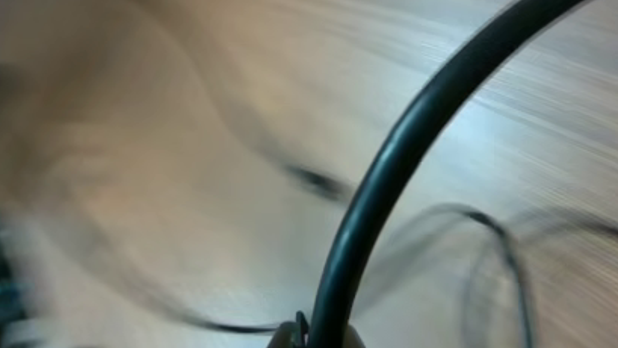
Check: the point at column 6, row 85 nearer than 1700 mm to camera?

Yep

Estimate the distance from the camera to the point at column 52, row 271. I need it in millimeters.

About 697 mm

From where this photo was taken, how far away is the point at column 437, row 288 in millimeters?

About 319 mm

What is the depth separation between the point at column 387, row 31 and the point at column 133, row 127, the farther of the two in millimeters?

About 242 mm

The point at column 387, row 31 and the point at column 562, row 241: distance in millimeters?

About 215 mm

